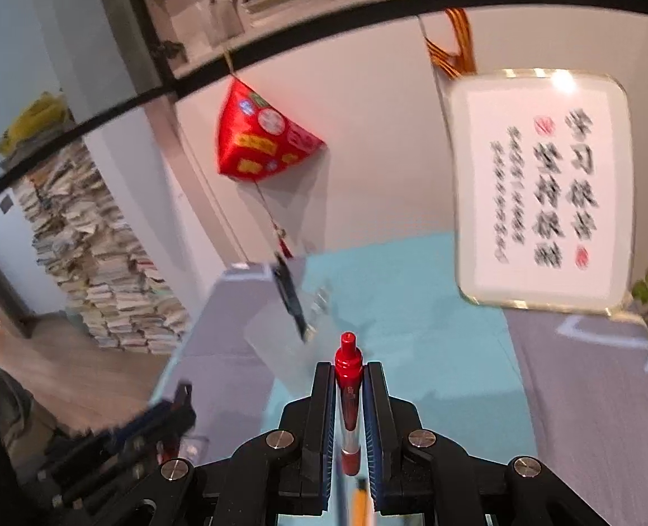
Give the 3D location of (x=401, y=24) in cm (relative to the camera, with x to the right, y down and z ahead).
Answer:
(12.1, -40.2, 46.4)

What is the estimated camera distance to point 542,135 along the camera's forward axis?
0.878 feet

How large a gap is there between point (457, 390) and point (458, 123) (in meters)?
0.262

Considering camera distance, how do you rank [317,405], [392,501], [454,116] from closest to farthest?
1. [392,501]
2. [317,405]
3. [454,116]

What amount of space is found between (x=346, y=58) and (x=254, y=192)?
0.348 metres

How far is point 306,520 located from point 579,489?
21.8 cm

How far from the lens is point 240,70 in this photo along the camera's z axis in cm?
57.8

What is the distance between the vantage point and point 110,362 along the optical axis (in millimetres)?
1414

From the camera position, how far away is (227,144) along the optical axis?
0.523m

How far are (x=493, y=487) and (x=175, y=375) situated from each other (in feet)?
1.433

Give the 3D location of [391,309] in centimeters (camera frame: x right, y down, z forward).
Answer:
(7.7, 5.3, 38.8)

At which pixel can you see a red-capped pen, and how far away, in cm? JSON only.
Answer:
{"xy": [348, 392], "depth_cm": 11.5}

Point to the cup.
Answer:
[289,349]

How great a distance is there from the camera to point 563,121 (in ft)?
0.822

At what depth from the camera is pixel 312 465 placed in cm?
7.5

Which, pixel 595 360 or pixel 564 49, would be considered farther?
pixel 564 49

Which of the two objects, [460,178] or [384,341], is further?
[384,341]

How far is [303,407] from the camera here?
0.099 m

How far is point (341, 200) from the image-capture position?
704 millimetres
